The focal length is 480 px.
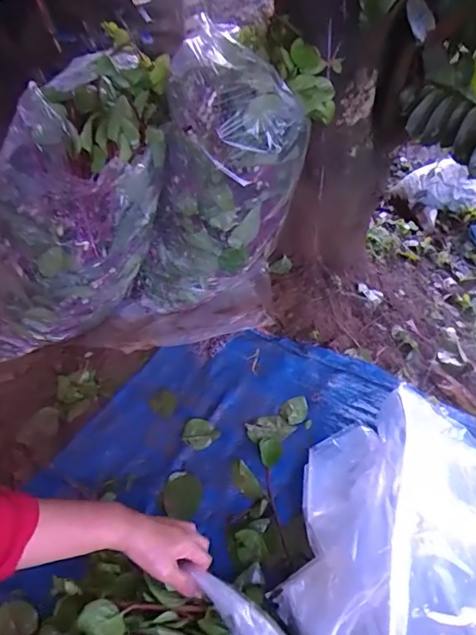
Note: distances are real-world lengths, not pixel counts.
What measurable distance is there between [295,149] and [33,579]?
0.792 metres

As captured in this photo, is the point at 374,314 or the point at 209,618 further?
the point at 374,314

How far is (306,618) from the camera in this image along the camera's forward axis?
607 millimetres

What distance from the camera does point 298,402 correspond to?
2.728 feet

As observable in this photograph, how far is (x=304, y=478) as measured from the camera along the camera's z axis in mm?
741

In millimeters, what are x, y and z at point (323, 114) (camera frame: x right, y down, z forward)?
(145, -344, 824)

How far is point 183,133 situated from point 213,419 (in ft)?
1.491

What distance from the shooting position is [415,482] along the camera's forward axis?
2.182 feet

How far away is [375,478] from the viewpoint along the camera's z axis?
0.689 meters

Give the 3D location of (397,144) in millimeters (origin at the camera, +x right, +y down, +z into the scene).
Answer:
(331, -359, 1010)

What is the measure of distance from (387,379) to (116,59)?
71.0 cm

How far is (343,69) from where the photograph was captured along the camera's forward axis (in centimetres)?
83.5

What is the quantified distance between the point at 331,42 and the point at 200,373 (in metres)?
0.599

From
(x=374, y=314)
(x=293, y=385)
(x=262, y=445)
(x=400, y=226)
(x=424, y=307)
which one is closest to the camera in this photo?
(x=262, y=445)

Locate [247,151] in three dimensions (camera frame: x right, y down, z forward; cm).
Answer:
(1.4, -24.5, 71.8)

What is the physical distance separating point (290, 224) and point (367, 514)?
0.658m

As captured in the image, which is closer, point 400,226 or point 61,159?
point 61,159

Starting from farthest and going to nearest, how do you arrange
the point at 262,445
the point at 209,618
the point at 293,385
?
1. the point at 293,385
2. the point at 262,445
3. the point at 209,618

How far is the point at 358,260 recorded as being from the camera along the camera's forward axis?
122.4 centimetres

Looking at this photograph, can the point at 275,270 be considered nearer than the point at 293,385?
No

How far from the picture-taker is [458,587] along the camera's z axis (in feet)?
1.888

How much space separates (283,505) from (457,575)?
0.253 meters

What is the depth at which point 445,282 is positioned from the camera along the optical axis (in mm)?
1428
